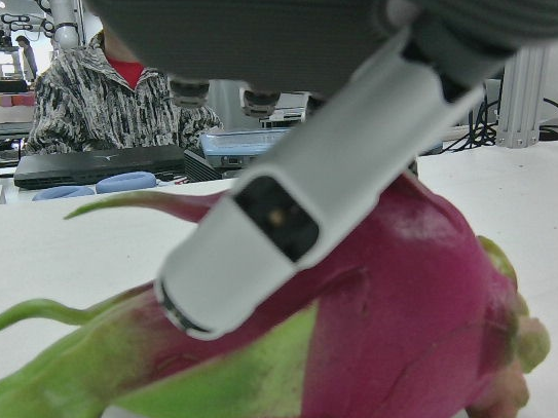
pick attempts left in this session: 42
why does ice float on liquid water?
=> ice is less dense than liquid water, so it floats.
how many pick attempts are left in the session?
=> 42 pick attempts
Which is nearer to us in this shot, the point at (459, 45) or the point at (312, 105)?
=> point at (459, 45)
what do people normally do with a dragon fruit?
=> people normally eat it, usually after cutting it open and scooping out or peeling off the skin.
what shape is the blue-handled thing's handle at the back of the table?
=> the handles look like rounded, elongated ovals.
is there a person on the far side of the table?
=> yes, someone in a patterned shirt is there.
